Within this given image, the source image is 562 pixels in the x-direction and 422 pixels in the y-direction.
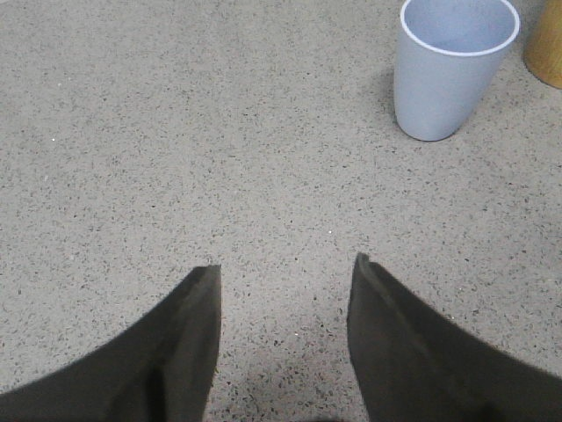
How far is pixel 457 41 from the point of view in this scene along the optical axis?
1.135ft

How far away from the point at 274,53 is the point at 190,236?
21.9 cm

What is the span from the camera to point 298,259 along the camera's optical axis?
12.80 inches

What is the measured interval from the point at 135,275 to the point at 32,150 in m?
0.175

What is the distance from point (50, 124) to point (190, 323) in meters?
0.397

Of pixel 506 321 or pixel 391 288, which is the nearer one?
pixel 391 288

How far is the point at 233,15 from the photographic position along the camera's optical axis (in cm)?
48.9

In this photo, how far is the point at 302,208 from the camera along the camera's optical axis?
0.348 m

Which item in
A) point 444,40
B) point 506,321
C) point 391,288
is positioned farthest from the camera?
point 444,40

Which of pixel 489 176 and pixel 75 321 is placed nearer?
pixel 75 321

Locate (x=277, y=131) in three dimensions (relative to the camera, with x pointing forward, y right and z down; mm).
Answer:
(394, -4, -55)

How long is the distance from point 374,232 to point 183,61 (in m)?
0.271

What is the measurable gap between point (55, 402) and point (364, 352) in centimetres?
6.8

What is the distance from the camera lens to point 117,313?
31.4 cm

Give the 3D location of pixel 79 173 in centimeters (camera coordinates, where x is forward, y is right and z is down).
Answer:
(38.4, -17.9, -1.6)

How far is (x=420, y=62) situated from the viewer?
29.7cm

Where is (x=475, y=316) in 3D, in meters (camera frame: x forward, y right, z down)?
(0.294, 0.131, 0.085)

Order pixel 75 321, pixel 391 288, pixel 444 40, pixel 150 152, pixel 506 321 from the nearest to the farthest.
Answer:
pixel 391 288
pixel 506 321
pixel 75 321
pixel 444 40
pixel 150 152

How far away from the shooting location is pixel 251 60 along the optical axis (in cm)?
44.7

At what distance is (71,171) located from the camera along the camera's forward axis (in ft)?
1.267

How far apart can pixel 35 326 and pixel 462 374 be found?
1.077ft

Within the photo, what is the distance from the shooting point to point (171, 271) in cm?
32.8

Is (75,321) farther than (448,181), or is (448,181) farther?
(448,181)
